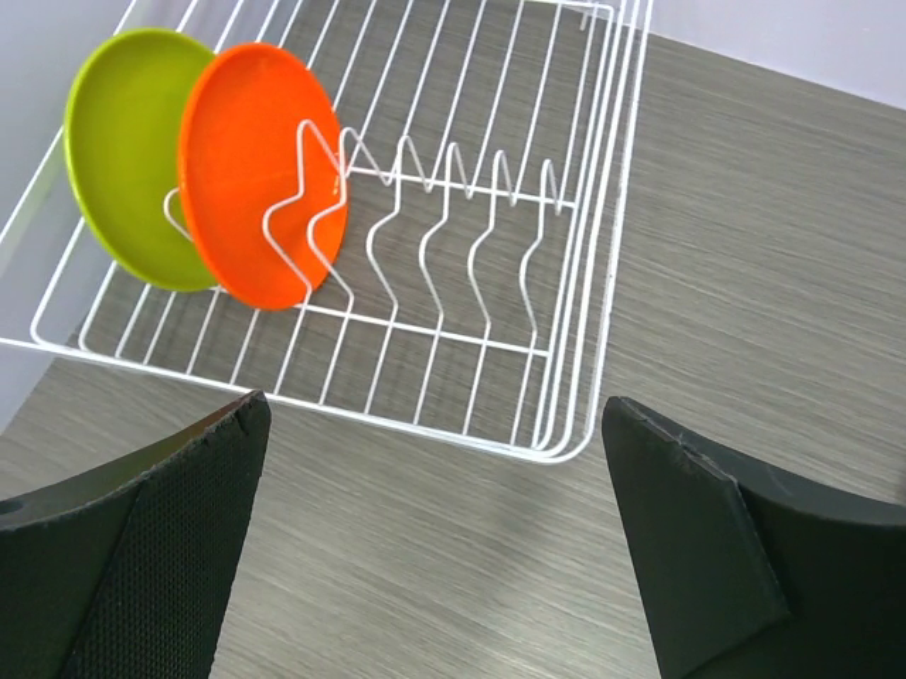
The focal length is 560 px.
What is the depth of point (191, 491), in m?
0.10
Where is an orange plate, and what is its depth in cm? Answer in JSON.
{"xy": [249, 99], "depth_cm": 30.8}
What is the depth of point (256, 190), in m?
0.32
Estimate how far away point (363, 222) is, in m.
0.40
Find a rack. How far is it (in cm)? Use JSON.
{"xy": [455, 328], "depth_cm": 37.6}
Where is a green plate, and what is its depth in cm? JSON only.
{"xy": [130, 91], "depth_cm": 29.9}
